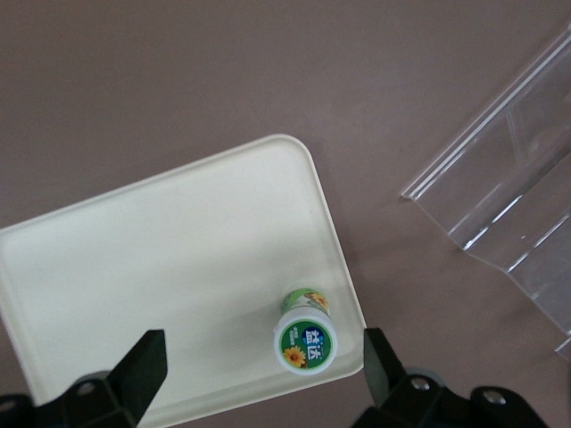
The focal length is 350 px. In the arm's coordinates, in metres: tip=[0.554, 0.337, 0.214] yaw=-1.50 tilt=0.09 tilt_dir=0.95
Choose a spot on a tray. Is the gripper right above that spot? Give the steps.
Tray: pixel (161, 267)
Spot straight below the gripper: (296, 250)
Gap right in the picture ≈ -0.149 m
Gap up in the picture ≈ -0.017 m
Picture right, in the arm's axes = (cos(yaw), sin(yaw)) = (cos(-1.50), sin(-1.50)) = (0.071, -0.997)
Picture up, in the arm's axes = (-sin(yaw), cos(yaw)) = (0.997, 0.071)
Move = gap right · picture right + gap up · picture up = -0.149 · (0.071, -0.997) + (-0.017) · (0.997, 0.071) = (-0.028, 0.147) m
Goal = tip + move = (0.554, 0.337) + (-0.028, 0.147) = (0.526, 0.484) m
Length of the move = √((-0.028)² + 0.147²) = 0.150 m
Lined up (within 0.02 m)? 0.150 ≥ 0.02, so no
